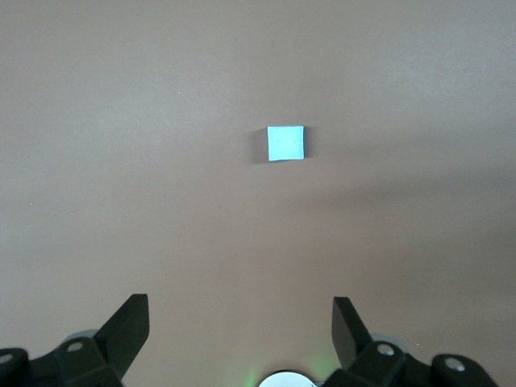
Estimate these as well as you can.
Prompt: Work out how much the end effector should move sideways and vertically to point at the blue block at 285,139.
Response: 5.4 cm right; 13.0 cm up

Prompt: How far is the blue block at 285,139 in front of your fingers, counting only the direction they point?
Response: ~40.2 cm

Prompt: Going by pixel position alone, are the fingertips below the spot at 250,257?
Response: yes

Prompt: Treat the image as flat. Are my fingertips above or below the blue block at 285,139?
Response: below

